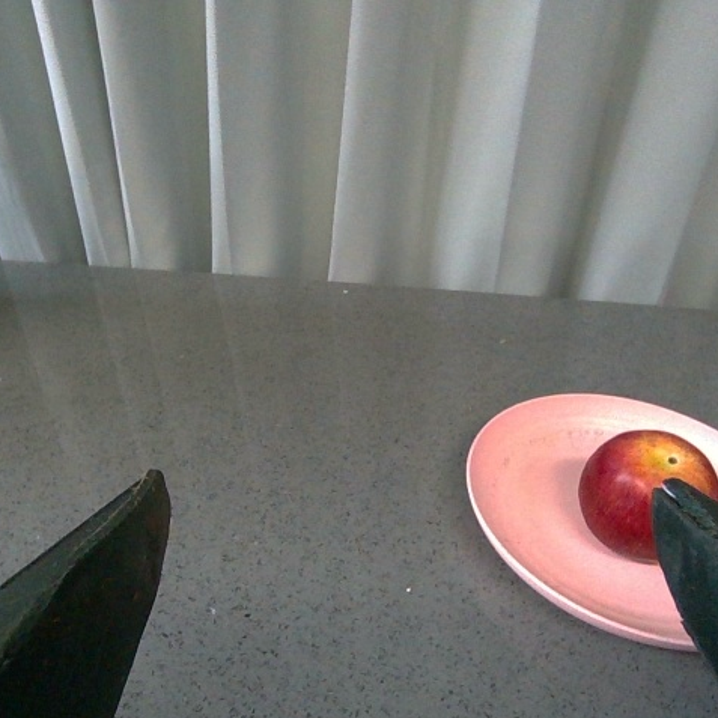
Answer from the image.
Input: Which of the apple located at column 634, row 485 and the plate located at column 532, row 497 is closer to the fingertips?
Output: apple
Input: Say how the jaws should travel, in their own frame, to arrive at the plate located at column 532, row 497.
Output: 4.8 inches to the right, 8.8 inches down, 9.8 inches forward
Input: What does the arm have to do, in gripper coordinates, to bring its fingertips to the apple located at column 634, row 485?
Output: 6.4 inches to the right, 6.6 inches down, 7.8 inches forward
